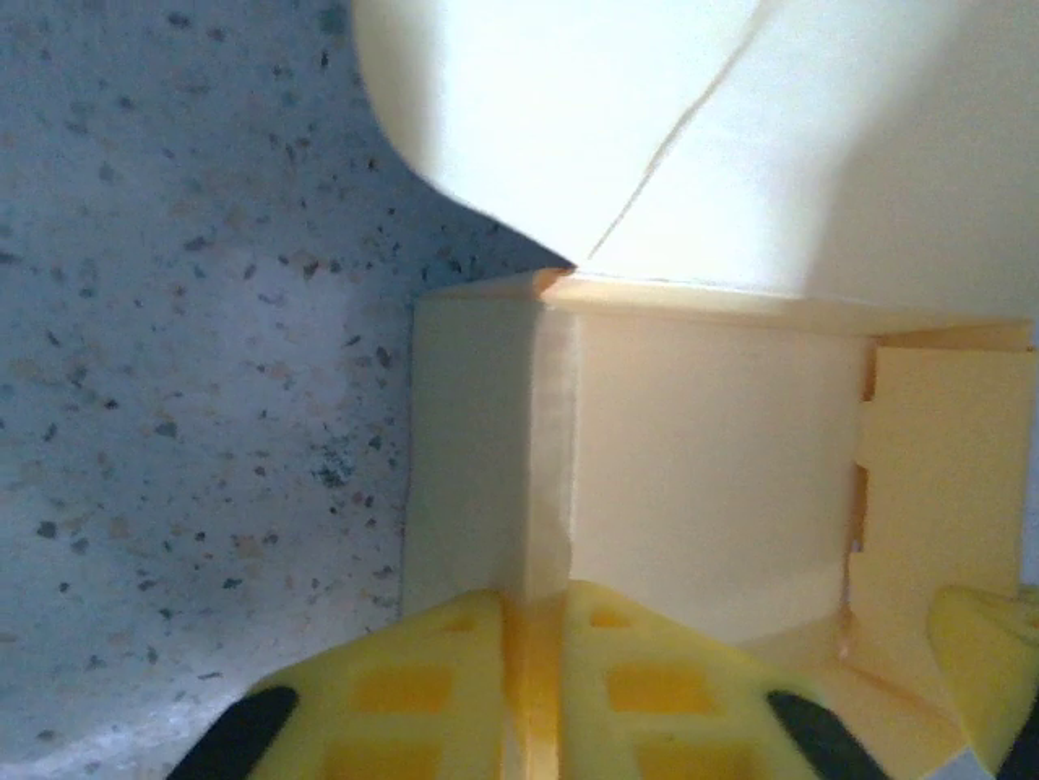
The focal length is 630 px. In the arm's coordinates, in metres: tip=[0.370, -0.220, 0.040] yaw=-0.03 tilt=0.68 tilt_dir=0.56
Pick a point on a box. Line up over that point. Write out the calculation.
Box: pixel (715, 488)
Spot straight below the gripper: (437, 555)
Gap right in the image ≈ 0.074 m
Gap up in the image ≈ 0.003 m
Image right, in the arm's axes = (cos(yaw), sin(yaw)) = (cos(-0.03), sin(-0.03)) = (1.000, -0.030)
Image up, in the arm's axes = (-sin(yaw), cos(yaw)) = (0.030, 1.000)
Move = gap right × image right + gap up × image up = 0.074 × (1.000, -0.030) + 0.003 × (0.030, 1.000) = (0.074, 0.001) m
New position = tip + move = (0.370, -0.220) + (0.074, 0.001) = (0.444, -0.219) m
Distance to move = √(0.074² + 0.001²) = 0.074 m
Lined up to begin with (within 0.02 m)? 0.074 ≥ 0.02, so no
